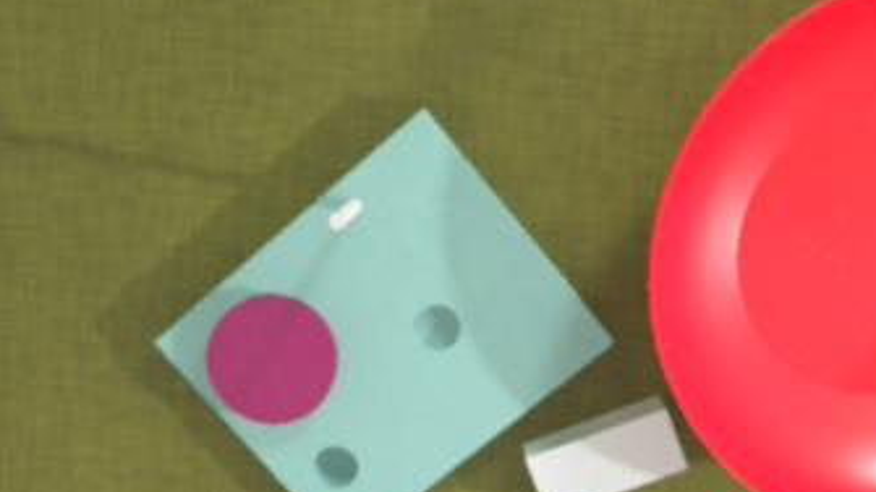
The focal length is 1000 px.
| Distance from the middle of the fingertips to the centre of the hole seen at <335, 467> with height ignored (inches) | 2.9 |
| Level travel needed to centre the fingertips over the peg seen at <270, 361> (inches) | 2.4 |
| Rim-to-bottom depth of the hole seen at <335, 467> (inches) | 0.4 |
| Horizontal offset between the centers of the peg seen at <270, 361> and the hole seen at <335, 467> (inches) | 2.1 |
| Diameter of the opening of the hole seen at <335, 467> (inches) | 0.7 |
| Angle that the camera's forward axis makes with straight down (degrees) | 8 |
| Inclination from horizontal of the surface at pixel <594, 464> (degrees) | 0 |
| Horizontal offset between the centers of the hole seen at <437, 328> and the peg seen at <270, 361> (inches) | 2.7 |
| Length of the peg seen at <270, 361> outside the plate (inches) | 0.3 |
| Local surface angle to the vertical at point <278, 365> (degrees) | 90 |
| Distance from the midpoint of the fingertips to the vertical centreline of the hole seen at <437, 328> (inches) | 0.4 |
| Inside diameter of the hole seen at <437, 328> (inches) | 0.8 |
